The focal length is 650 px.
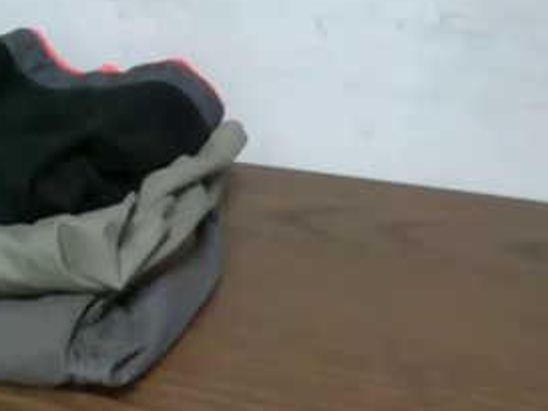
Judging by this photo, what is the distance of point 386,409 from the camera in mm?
344

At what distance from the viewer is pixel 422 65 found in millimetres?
578

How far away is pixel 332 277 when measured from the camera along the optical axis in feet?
1.510

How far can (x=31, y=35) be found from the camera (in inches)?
21.16

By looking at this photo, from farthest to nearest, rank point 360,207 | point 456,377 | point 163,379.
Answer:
point 360,207 → point 456,377 → point 163,379

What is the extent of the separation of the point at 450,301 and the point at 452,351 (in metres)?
0.058

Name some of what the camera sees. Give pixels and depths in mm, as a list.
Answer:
- white wall [526,27]: 558 mm

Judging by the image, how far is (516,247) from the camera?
529 mm

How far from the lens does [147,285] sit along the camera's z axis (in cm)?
36.8

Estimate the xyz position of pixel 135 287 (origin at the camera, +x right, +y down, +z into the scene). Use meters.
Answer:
(-0.078, 0.047, 0.364)

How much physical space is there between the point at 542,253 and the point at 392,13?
234 millimetres

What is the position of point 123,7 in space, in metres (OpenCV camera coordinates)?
(-0.131, -0.171, 0.582)

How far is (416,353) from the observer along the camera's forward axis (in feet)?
1.282

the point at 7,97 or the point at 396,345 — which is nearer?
the point at 396,345

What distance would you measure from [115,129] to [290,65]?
0.216 metres

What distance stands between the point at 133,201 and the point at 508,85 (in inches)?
14.56

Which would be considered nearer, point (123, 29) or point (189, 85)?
point (189, 85)

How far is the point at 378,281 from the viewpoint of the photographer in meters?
0.461
